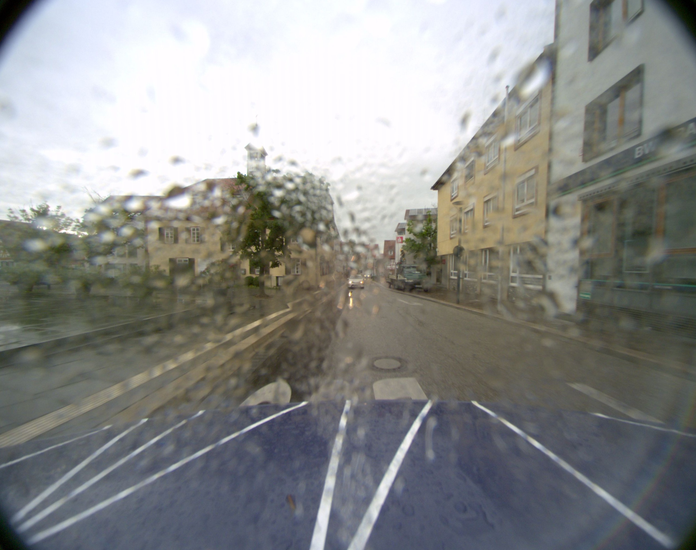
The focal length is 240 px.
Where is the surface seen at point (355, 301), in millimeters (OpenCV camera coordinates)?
(390, 1429, 14453)

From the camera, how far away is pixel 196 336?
6.26 metres

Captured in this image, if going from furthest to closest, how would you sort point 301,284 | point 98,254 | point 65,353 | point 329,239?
point 98,254, point 301,284, point 329,239, point 65,353

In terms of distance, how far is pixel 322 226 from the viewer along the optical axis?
13.3 metres

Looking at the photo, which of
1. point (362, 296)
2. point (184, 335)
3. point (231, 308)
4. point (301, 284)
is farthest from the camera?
point (301, 284)

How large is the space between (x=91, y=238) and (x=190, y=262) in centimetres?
1268

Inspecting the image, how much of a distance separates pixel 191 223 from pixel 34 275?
36.4ft

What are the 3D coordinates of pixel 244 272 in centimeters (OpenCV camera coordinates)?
(-991, -47, 2315)

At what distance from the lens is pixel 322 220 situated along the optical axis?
526 inches

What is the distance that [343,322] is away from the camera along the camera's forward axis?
844 cm

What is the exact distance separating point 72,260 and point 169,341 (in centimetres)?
7001

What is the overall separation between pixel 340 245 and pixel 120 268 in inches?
1937

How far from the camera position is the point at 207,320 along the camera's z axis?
8.25 meters

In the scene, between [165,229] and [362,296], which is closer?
[362,296]

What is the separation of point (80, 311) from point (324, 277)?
17.1 meters

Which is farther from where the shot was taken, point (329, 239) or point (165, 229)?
point (165, 229)

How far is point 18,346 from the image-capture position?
4.55 meters

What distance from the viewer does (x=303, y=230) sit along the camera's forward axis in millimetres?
12212

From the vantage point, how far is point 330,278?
97.1 ft

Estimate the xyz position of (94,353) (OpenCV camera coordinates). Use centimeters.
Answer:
(-498, 147, 477)

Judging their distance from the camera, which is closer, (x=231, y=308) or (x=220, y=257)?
(x=231, y=308)

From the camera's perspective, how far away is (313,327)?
801cm

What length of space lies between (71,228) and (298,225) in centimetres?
2175
